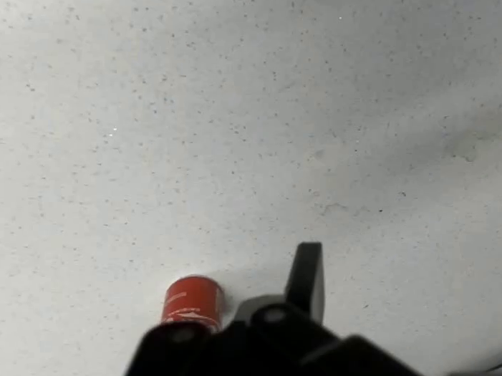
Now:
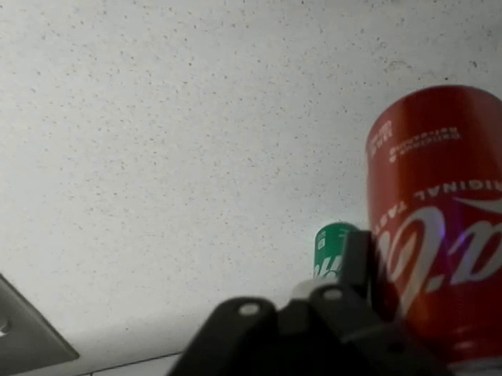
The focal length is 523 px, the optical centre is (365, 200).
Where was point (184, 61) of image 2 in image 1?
[129, 244]
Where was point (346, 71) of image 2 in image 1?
[287, 223]
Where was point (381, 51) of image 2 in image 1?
[315, 200]
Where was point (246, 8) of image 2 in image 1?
[182, 188]
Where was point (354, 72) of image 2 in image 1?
[294, 222]
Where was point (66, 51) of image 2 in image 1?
[10, 256]
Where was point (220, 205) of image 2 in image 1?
hidden
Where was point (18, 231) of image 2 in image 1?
out of view
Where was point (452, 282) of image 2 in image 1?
out of view
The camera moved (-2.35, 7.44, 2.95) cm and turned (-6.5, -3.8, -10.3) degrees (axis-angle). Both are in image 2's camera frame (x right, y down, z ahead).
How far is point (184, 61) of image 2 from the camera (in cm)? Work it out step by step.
In image 1: (129, 244)
Lens distortion: small
Corrected for the turn = (129, 244) rotated by (6.5, 3.8, 10.3) degrees = (170, 146)
Parallax in y = 146 − 61 = 85 px
Pixels from centre = 146 − 200 = -54 px
Depth = (focal length × move down − pixels from centre × move ahead) ÷ parallax = (523 × 7.44 − (-54) × 2.95) ÷ 85 = (3891.12 − (-159.3)) ÷ 85 = 4050.42 ÷ 85 = 47.7 cm
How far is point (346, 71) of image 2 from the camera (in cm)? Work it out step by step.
In image 1: (287, 223)
Lens distortion: small
Corrected for the turn = (287, 223) rotated by (6.5, 3.8, 10.3) degrees = (324, 153)
Parallax in y = 153 − 71 = 82 px
Pixels from centre = 153 − 200 = -47 px
Depth = (focal length × move down − pixels from centre × move ahead) ÷ parallax = (523 × 7.44 − (-47) × 2.95) ÷ 82 = (3891.12 − (-138.65)) ÷ 82 = 4029.77 ÷ 82 = 49.1 cm
